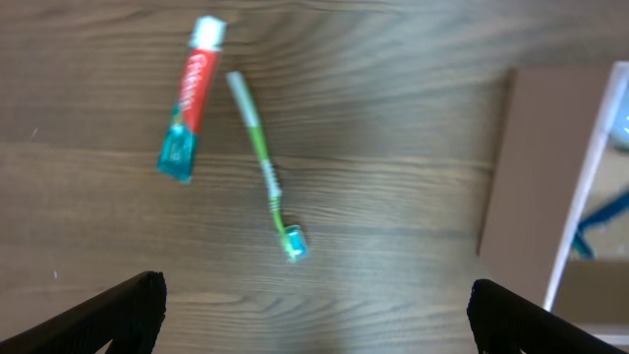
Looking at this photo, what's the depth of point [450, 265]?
13.1 inches
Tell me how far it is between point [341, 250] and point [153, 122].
8.7 inches
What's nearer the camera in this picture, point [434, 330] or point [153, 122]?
Point [153, 122]
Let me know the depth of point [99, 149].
12.1 inches
